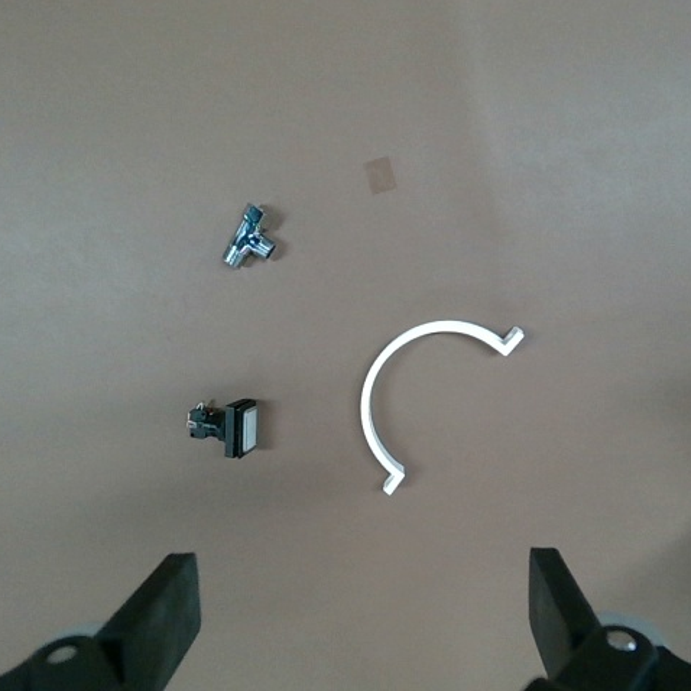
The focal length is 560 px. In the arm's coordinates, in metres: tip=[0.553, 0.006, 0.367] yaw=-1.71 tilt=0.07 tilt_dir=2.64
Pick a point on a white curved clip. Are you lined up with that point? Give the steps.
White curved clip: at (505, 344)
Spot straight below the gripper: (401, 353)
Gap right in the picture ≈ 0.096 m
Gap up in the picture ≈ 0.009 m
Picture right, in the arm's axes = (cos(yaw), sin(yaw)) = (cos(-1.71), sin(-1.71)) = (-0.139, -0.990)
Picture up, in the arm's axes = (-sin(yaw), cos(yaw)) = (0.990, -0.139)
Move = gap right · picture right + gap up · picture up = 0.096 · (-0.139, -0.990) + 0.009 · (0.990, -0.139) = (-0.004, -0.096) m
Target = tip + move = (0.553, 0.006) + (-0.004, -0.096) = (0.549, -0.090) m
Length of the move = √((-0.004)² + (-0.096)²) = 0.096 m
Lined up (within 0.02 m)? 0.096 ≥ 0.02, so no
